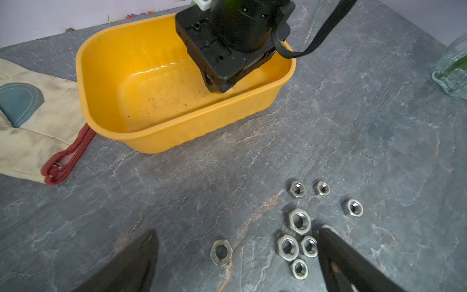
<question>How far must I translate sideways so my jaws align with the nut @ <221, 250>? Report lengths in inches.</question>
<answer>Left: 0.6 in</answer>
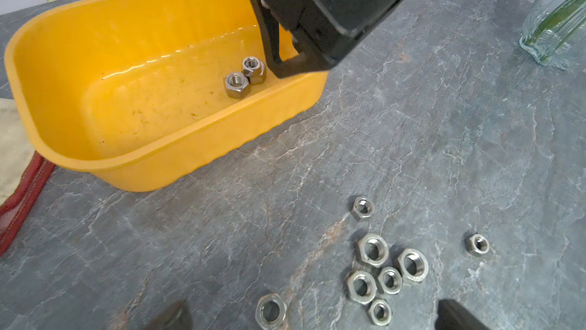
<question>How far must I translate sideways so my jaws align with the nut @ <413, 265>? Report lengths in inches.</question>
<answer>Right: 3.4 in</answer>
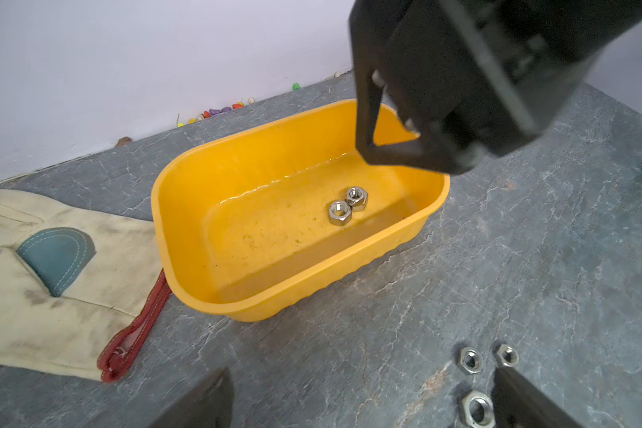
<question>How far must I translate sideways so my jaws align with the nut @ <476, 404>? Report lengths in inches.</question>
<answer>Right: 3.6 in</answer>
